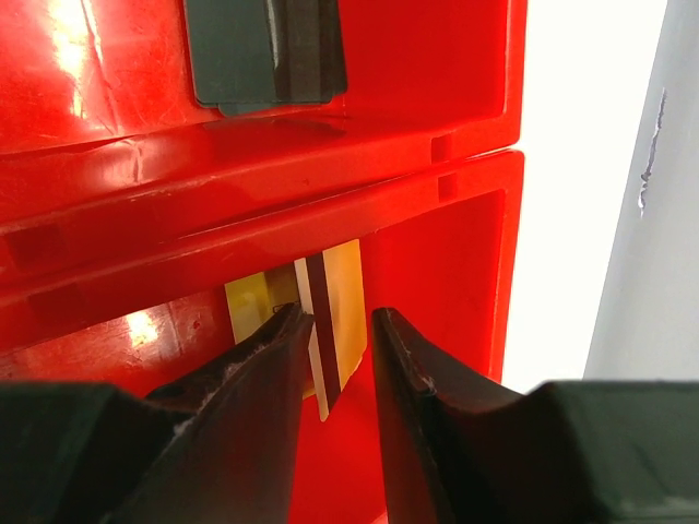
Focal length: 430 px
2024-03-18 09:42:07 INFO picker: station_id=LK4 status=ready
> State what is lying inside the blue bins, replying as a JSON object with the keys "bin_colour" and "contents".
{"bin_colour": "red, not blue", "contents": ["dark grey-green flat pieces", "yellow, white and dark brown flat pieces"]}
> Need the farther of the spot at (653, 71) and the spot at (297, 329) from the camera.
The spot at (653, 71)
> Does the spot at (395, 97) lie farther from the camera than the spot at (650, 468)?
Yes
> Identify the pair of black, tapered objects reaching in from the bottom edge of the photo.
The gripper's fingers
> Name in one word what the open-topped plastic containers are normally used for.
Storage
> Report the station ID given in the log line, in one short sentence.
The station ID is LK4.
